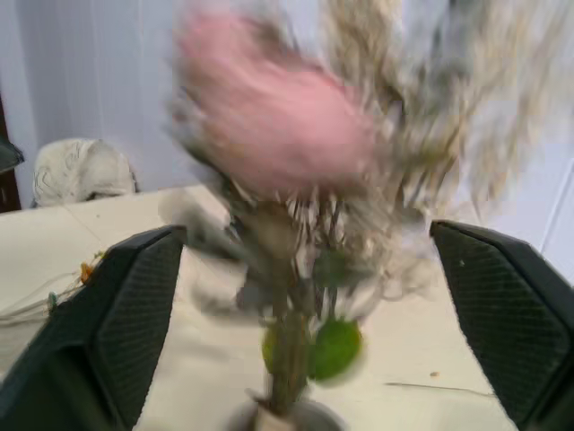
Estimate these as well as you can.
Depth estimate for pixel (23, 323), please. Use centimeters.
41.0 cm
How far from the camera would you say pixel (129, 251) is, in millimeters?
75 mm
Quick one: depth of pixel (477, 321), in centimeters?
8.0 cm
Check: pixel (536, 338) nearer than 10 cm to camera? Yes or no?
yes
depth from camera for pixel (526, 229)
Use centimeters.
50.5 cm
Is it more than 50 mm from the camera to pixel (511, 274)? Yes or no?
yes
